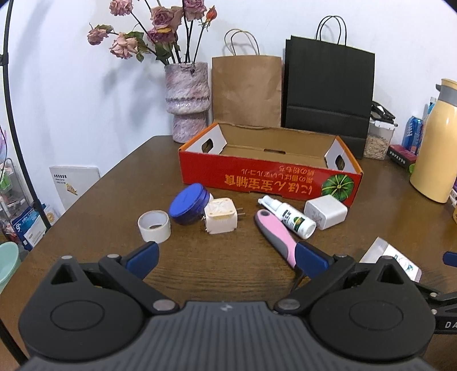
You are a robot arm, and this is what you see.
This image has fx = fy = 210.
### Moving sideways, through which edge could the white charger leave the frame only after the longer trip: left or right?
left

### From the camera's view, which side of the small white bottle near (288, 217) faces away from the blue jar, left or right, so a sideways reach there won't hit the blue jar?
right

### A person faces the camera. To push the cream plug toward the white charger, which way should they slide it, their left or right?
left

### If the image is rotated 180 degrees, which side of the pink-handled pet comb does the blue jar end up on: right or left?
right

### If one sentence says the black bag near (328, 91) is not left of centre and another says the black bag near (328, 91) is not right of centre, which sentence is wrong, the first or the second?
the second

